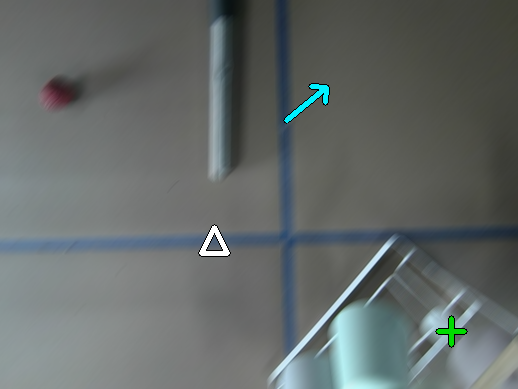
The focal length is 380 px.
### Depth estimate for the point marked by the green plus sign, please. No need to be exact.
That's 29 cm.

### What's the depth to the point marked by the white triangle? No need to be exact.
Its depth is about 45 cm.

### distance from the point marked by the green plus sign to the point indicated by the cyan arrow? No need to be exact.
Straight line: 28 cm.

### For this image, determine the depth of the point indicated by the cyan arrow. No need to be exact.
Looks like 43 cm.

